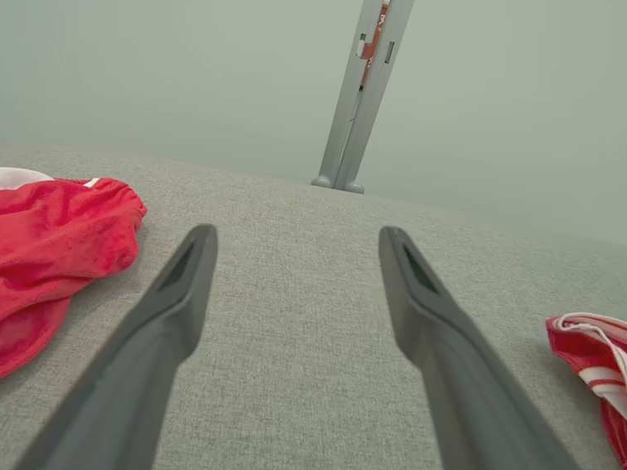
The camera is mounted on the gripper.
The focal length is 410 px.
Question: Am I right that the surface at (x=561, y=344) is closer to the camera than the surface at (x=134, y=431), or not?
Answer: no

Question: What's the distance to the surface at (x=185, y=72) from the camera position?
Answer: around 65.0cm

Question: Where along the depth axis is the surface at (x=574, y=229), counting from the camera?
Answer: around 88.7cm

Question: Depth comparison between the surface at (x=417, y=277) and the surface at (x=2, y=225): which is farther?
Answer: the surface at (x=2, y=225)

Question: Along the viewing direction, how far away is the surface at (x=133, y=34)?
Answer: around 60.9cm

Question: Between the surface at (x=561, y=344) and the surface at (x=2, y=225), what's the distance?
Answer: around 33.8cm

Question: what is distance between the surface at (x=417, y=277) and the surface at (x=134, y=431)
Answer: around 6.1cm

